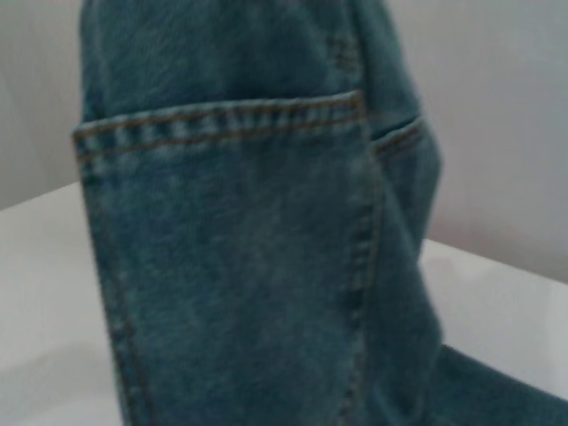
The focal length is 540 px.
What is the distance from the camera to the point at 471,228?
437 mm

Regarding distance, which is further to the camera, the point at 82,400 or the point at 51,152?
the point at 51,152

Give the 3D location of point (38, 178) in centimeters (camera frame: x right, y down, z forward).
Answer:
(-43.5, -6.1, 93.9)

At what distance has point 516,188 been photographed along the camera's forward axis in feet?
1.280

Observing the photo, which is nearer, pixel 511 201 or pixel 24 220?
pixel 511 201

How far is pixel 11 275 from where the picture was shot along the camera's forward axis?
525 millimetres

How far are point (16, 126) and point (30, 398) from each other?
0.669 m

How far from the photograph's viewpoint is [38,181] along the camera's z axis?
0.939 metres

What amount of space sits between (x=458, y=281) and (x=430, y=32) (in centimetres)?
17.9

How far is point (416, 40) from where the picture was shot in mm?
396

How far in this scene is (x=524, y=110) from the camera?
359mm

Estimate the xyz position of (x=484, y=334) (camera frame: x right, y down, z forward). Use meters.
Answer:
(0.120, 0.074, 0.335)

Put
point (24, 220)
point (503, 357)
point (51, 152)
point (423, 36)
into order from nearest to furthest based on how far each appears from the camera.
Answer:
point (503, 357) → point (423, 36) → point (24, 220) → point (51, 152)

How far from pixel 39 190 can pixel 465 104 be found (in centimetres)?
78.6

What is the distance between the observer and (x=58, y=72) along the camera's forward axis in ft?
2.664

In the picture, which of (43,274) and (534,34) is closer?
(534,34)

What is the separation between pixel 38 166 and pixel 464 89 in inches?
31.03

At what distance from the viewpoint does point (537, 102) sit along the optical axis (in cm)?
35.0

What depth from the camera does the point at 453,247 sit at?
1.503 ft

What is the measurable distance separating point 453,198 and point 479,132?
0.065 metres

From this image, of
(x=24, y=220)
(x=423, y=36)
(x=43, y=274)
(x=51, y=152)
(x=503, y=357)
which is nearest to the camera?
(x=503, y=357)

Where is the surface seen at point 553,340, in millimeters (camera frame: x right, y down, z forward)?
(156, 75, 321)

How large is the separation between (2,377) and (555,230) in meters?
0.403
